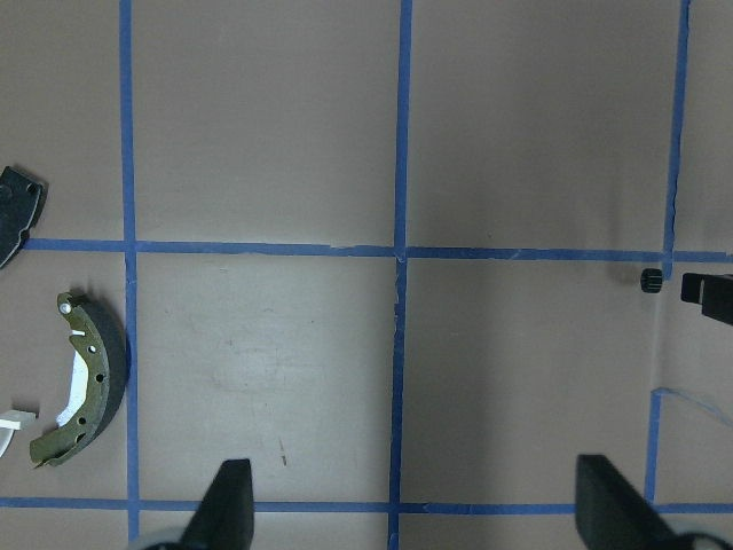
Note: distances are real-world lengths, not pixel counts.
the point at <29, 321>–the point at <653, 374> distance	57 cm
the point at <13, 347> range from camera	48 cm
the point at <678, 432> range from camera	50 cm
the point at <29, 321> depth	47 cm
